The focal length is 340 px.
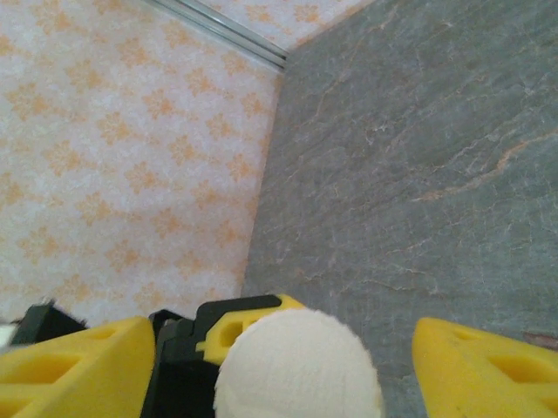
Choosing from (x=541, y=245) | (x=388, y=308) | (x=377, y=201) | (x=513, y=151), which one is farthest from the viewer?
(x=377, y=201)

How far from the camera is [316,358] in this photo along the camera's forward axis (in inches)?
3.36

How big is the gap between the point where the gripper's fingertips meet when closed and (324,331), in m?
0.01

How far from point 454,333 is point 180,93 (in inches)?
26.41

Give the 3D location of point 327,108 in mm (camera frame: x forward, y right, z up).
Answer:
(562, 74, 162)

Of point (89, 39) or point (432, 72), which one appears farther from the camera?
point (89, 39)

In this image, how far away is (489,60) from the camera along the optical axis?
34.9cm

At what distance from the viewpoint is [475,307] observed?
0.31 meters

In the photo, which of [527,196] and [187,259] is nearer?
[527,196]

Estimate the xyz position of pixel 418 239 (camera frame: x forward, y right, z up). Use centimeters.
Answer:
(37.3, 14.9, -3.6)

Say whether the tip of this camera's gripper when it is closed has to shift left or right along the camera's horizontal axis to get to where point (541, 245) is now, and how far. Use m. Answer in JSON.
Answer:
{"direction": "right", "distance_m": 0.213}

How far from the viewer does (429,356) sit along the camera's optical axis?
82 millimetres

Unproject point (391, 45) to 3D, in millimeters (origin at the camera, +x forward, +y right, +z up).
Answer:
(470, 152, 223)

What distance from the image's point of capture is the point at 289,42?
71.2cm

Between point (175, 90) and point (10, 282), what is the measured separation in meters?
0.42

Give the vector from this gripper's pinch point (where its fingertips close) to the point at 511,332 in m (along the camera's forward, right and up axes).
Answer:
(0.189, 0.191, -0.070)

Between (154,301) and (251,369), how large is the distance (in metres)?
0.61

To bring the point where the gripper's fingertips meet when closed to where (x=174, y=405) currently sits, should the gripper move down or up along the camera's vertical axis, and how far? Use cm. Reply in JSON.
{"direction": "down", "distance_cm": 4.8}

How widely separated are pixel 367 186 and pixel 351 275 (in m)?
0.12

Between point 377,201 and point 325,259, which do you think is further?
point 325,259

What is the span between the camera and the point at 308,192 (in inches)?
21.90

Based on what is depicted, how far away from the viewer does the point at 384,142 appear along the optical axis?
1.460ft

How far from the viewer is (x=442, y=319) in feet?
1.09

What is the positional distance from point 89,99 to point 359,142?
0.45m

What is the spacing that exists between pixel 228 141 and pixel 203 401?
2.001 ft

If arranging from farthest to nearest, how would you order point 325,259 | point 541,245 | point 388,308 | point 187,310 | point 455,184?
point 187,310
point 325,259
point 388,308
point 455,184
point 541,245

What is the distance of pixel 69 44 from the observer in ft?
1.82
